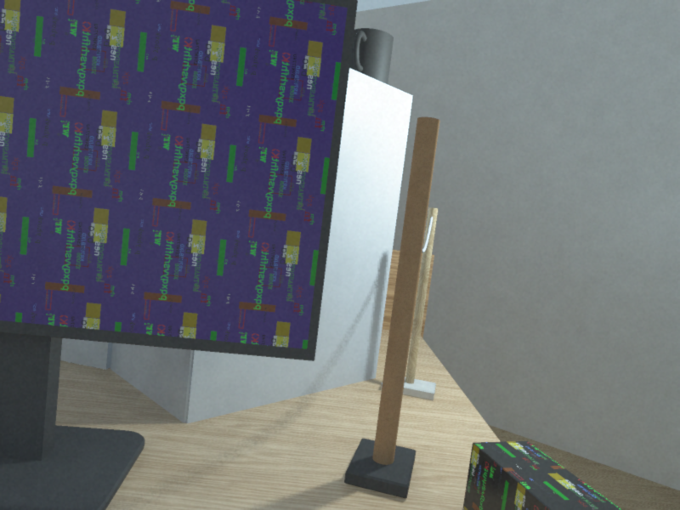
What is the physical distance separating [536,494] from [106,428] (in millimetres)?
473

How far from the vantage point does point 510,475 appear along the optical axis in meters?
0.452

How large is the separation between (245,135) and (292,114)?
0.161 ft

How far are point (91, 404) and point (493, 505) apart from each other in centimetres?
50.5

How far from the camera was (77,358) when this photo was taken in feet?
2.576

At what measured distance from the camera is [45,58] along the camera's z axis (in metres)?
0.450

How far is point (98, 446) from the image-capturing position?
532 millimetres

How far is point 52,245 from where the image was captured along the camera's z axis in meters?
0.465

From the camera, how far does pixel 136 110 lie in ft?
1.512

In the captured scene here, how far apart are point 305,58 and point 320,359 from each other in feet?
1.559

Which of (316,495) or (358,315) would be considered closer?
(316,495)

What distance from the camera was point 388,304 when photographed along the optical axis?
1307 mm

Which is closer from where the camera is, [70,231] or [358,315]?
[70,231]

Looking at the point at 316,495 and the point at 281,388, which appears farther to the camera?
the point at 281,388

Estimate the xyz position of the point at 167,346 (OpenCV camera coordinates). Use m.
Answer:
(-0.166, 0.088, 0.484)

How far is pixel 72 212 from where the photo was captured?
0.464m

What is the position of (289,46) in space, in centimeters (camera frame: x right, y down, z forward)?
(-4.7, -19.5, 46.8)
